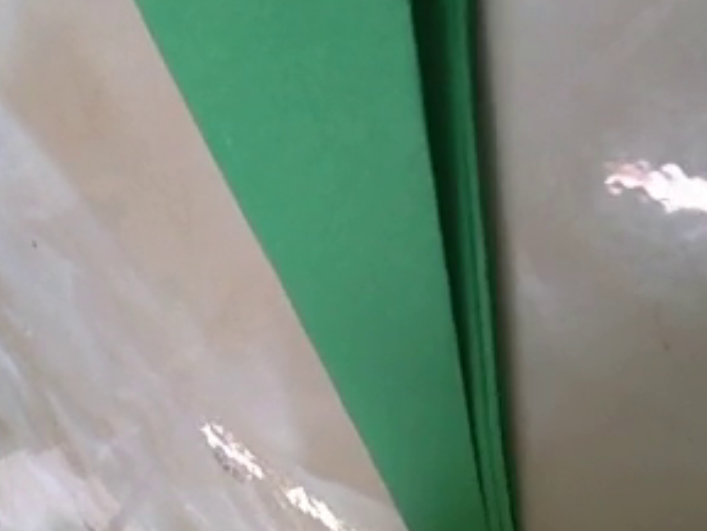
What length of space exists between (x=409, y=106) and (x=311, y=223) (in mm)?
17

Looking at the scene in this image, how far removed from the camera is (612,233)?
0.183 ft

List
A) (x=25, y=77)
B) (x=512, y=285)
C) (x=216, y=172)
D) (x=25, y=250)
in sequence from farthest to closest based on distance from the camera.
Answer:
(x=25, y=250)
(x=25, y=77)
(x=216, y=172)
(x=512, y=285)

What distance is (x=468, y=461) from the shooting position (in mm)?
75

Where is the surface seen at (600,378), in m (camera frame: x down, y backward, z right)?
(0.007, -0.061, 0.016)

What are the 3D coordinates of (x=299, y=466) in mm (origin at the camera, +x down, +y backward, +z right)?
(20, -96, -5)

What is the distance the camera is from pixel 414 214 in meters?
0.068

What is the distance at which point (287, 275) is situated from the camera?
0.084 meters

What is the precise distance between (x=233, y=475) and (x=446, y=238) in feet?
0.173

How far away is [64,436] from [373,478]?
0.263ft

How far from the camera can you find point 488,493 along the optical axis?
7.4cm

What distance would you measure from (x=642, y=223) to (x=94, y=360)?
92 mm

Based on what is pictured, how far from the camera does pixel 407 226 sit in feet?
0.226

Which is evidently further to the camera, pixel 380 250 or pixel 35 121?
pixel 35 121

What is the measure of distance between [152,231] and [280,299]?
0.022 meters

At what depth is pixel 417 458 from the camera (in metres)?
0.080

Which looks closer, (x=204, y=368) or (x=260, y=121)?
(x=260, y=121)

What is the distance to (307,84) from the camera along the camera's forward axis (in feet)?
0.232

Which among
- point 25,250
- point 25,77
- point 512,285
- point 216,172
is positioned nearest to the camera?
point 512,285

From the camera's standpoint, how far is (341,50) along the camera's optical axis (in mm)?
66

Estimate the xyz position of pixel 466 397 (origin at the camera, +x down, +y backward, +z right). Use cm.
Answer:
(1.0, -7.2, 0.9)

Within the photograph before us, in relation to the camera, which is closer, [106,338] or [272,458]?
[272,458]
